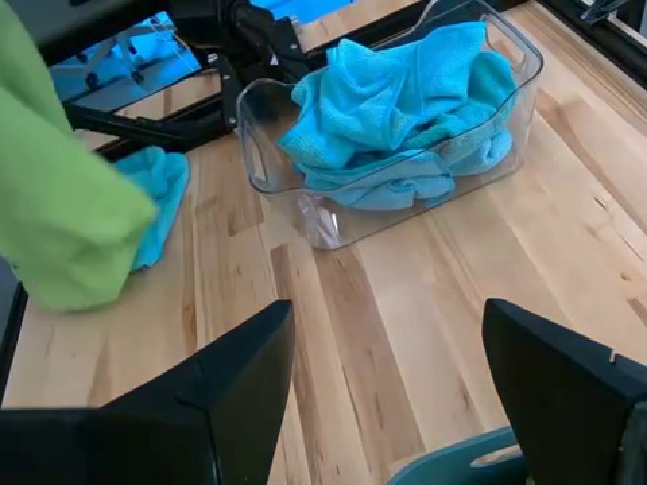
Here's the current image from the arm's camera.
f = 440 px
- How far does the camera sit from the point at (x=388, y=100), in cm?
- 36.4 cm
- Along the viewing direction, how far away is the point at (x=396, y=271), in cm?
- 39.6 cm
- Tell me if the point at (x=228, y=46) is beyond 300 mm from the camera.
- yes
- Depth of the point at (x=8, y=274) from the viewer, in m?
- 0.600 m
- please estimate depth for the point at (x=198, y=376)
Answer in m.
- 0.068 m
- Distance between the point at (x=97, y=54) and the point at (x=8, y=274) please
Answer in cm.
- 263.0 cm
